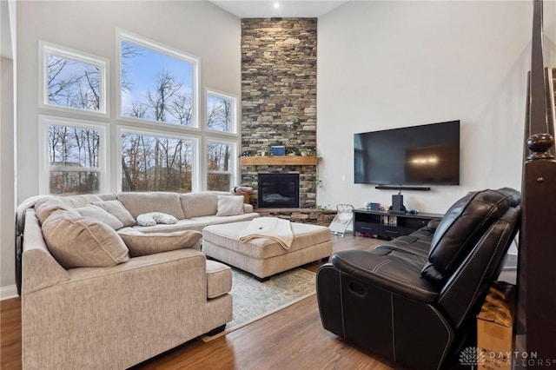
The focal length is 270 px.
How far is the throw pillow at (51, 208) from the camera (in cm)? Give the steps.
Opposite edges: (39, 223), (69, 207)
Actual size ≈ 23.0 cm
Size in pixels = √((69 - 39)² + (223 - 207)²) = 34 px
Distance from the camera = focal length · actual size / size in pixels = 270 · 23.0 / 34 = 182.6 cm
